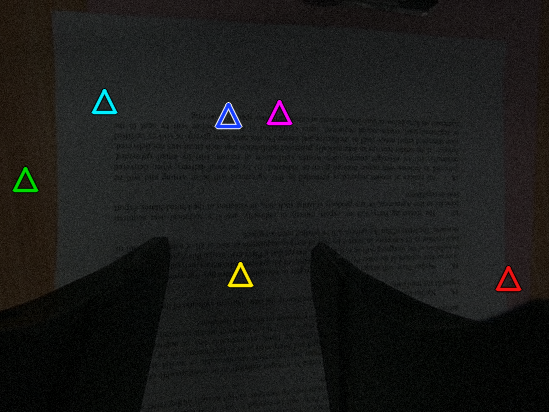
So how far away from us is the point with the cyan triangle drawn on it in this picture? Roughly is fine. approximately 6 in
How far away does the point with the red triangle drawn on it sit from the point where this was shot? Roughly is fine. approximately 8 in
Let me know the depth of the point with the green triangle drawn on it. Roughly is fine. approximately 6 in
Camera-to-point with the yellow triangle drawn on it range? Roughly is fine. approximately 6 in
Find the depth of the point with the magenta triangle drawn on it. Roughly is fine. approximately 7 in
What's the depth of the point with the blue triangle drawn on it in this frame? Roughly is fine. approximately 6 in
